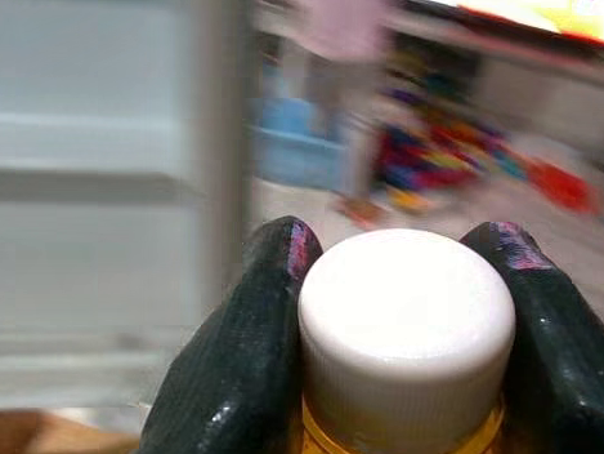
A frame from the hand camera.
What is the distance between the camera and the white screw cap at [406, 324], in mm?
It's roughly 64 millimeters from the lens.

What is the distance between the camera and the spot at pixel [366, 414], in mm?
It's roughly 65 millimeters from the lens.

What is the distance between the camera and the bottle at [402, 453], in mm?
It's roughly 68 millimeters from the lens.

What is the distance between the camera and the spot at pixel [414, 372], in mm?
It's roughly 60 millimeters from the lens.

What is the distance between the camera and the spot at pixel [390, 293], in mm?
It's roughly 69 millimeters from the lens.

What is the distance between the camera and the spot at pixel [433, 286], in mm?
It's roughly 69 millimeters from the lens.

